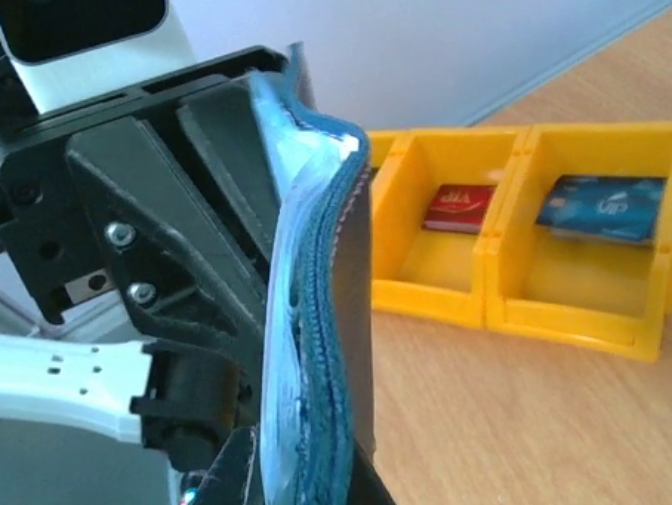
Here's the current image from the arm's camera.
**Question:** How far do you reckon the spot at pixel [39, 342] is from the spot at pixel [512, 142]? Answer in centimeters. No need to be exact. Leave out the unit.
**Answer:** 43

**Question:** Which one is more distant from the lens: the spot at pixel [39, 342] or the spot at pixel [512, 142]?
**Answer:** spot at pixel [512, 142]

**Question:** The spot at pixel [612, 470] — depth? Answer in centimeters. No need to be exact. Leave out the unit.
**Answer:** 40

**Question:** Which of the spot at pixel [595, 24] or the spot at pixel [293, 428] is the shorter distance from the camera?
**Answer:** spot at pixel [293, 428]

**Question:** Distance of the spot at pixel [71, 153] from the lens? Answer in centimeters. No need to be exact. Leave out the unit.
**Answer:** 14

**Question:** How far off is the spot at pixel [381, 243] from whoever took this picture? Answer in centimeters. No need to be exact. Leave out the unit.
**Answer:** 55

